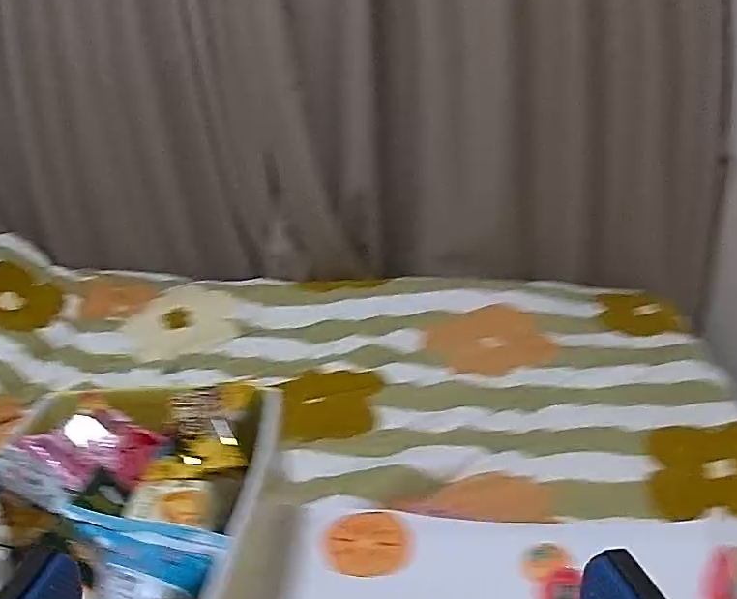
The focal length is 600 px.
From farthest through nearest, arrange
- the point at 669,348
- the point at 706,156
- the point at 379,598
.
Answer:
the point at 706,156
the point at 669,348
the point at 379,598

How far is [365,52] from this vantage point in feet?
4.378

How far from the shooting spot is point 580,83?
128.7cm

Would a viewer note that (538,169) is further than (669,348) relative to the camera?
Yes

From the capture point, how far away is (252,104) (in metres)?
1.416

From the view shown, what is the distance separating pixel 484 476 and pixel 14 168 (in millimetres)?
1526

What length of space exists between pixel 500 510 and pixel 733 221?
3.216 ft

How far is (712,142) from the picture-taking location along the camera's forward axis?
4.130 ft

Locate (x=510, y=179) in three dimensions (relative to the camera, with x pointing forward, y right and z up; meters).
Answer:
(1.444, 0.354, 0.305)

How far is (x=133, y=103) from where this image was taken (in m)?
1.458

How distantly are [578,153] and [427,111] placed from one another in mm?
382

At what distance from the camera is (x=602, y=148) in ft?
4.543

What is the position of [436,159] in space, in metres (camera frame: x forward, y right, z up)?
(1.450, 0.171, 0.351)

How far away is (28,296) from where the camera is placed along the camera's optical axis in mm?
1276

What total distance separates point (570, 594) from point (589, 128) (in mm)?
1196

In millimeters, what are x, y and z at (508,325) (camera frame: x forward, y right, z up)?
(1234, 295, -51)

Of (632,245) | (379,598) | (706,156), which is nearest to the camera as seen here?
(379,598)

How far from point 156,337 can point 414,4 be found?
3.185 ft

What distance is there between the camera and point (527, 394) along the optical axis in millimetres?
1025

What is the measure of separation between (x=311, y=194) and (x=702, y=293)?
105.3 cm

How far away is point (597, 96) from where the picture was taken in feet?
4.353

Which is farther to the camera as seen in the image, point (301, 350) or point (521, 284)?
point (521, 284)

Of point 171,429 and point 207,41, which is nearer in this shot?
point 171,429
